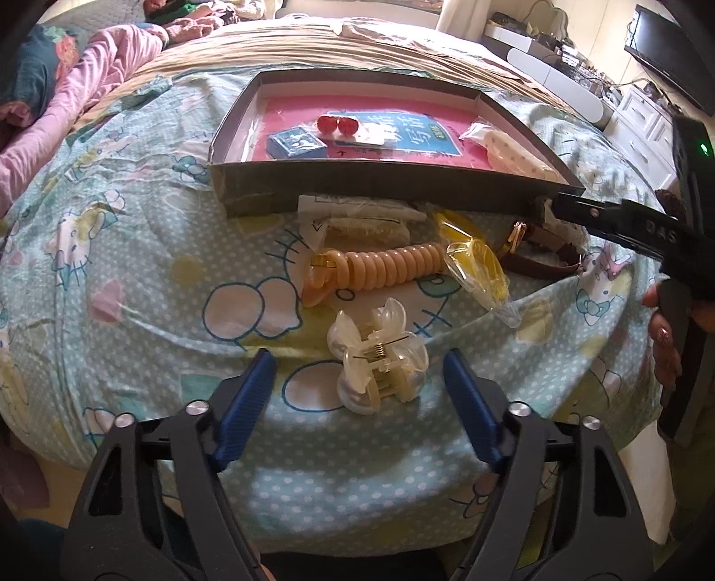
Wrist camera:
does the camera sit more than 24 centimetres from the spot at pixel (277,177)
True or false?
false
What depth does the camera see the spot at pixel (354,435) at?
10.5 centimetres
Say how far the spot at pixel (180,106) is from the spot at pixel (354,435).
43.1 centimetres
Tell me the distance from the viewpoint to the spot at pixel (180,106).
26.6 centimetres
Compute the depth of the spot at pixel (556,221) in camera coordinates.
16.7 centimetres
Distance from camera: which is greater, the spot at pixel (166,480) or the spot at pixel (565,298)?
the spot at pixel (565,298)
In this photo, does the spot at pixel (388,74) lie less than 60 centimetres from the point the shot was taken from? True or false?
true
